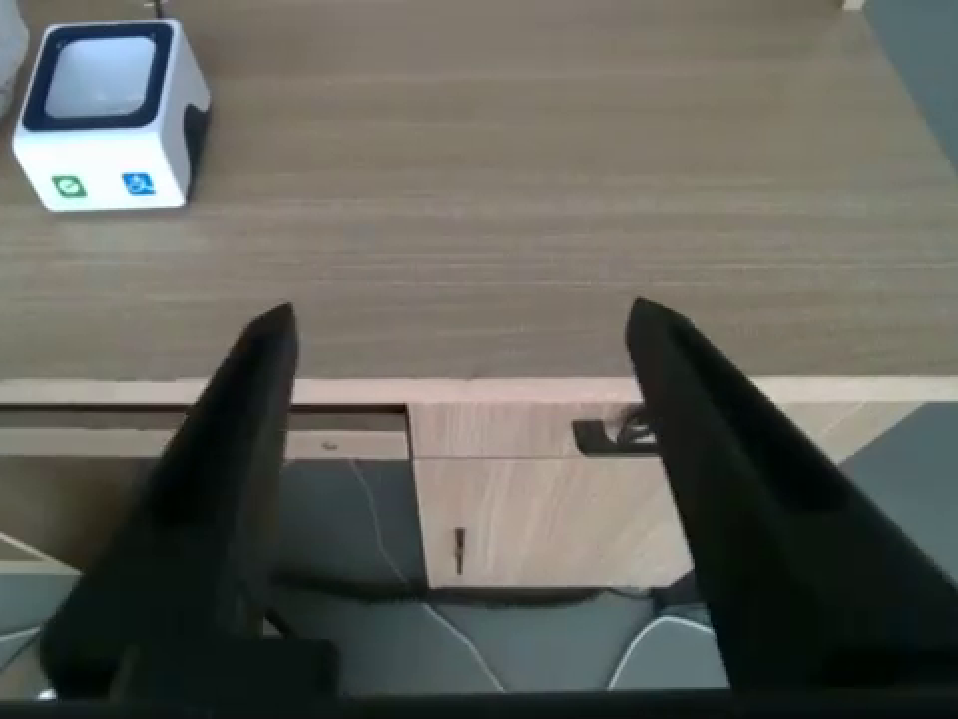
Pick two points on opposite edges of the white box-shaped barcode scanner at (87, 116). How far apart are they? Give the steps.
Real size ≈ 12.0 cm
Edges: (19, 119), (209, 112)
Apparent size = √((209 - 19)² + (119 - 112)²) = 190 px
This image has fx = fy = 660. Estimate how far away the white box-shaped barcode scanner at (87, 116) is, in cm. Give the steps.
Depth = focal length · real size / apparent size = 660 · 12.0 / 190 = 41.7 cm
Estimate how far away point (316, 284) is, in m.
0.403
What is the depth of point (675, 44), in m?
0.532
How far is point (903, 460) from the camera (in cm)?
112.1
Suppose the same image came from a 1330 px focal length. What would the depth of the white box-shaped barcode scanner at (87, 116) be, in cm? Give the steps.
Depth = focal length · real size / apparent size = 1330 · 12.0 / 190 = 84.0 cm
